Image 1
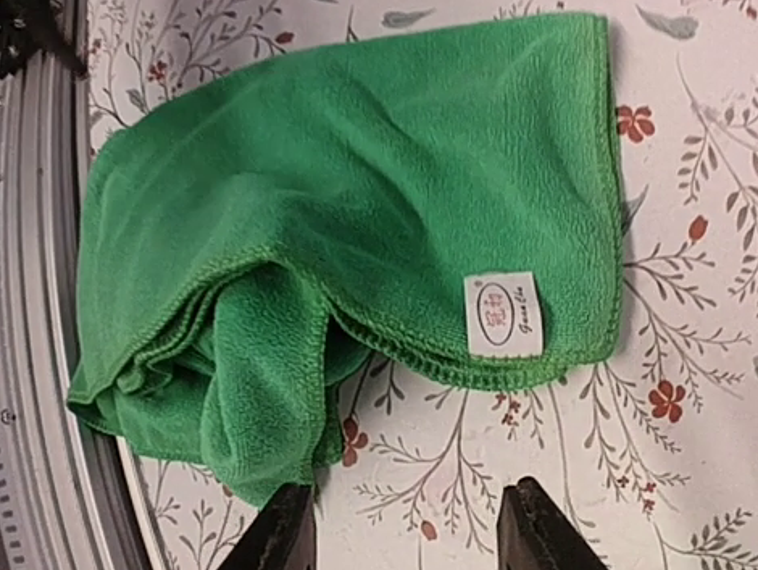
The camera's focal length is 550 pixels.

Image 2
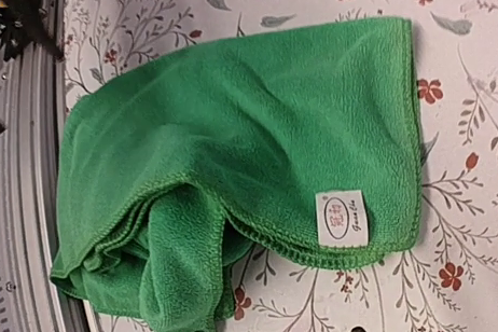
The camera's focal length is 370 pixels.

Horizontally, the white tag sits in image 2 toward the right.
